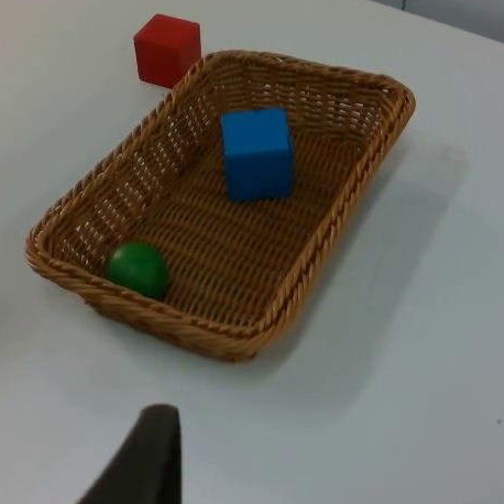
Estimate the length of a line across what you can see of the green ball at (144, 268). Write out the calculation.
True span ≈ 4.3 cm
Opposite edges: (111, 254), (168, 279)
Apparent span = √((168 − 111)² + (279 − 254)²) = 62 px
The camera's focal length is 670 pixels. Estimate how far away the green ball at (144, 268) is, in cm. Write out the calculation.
Depth = focal length × true span ÷ apparent span = 670 × 4.3 ÷ 62 = 46.5 cm
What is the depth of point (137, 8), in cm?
77.0
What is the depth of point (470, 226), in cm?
53.1
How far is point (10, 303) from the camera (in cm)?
49.1
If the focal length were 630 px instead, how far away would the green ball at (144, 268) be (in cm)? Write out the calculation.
Depth = focal length × true span ÷ apparent span = 630 × 4.3 ÷ 62 = 43.7 cm
